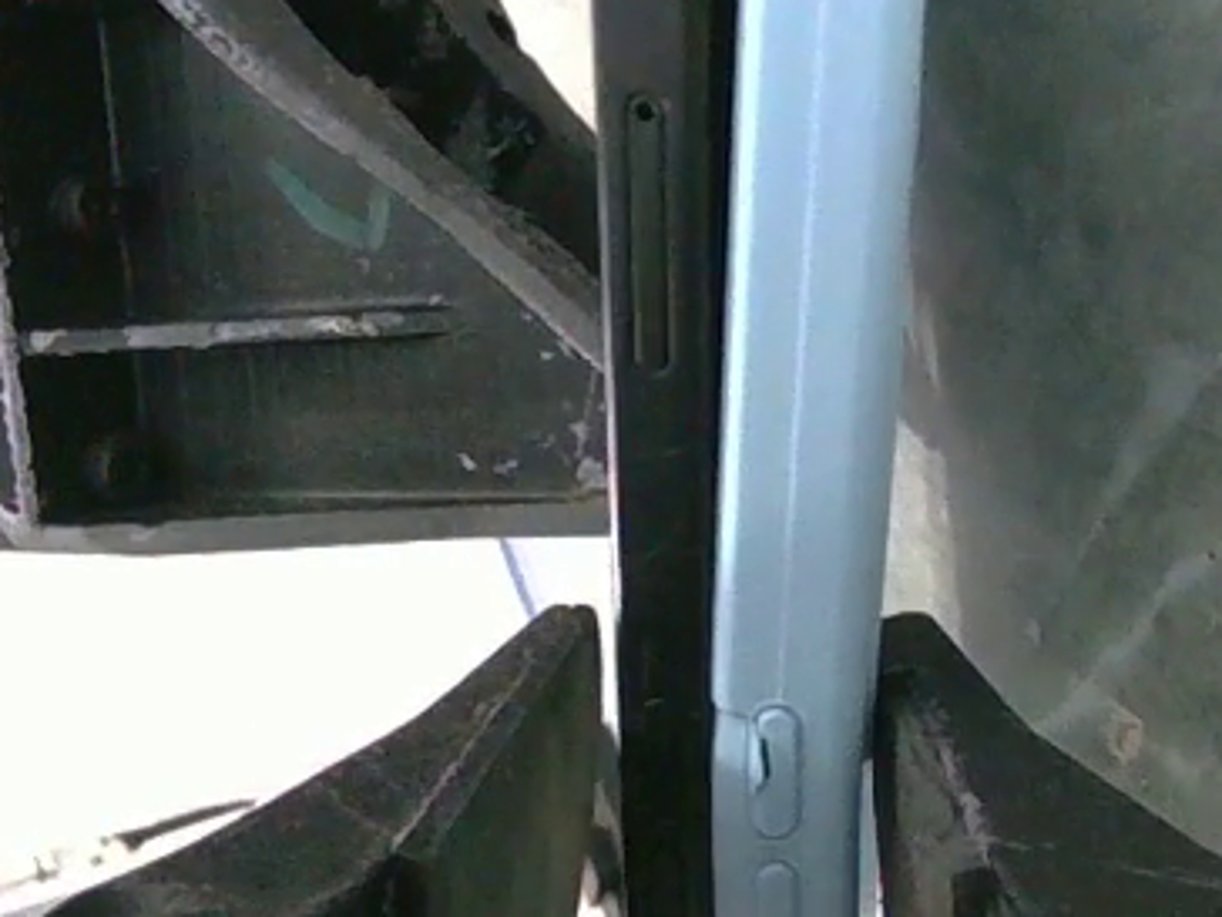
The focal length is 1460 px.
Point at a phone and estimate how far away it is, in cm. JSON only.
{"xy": [810, 535], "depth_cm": 11.3}
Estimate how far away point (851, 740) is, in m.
0.118
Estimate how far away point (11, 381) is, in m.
0.160
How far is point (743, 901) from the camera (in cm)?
12.2
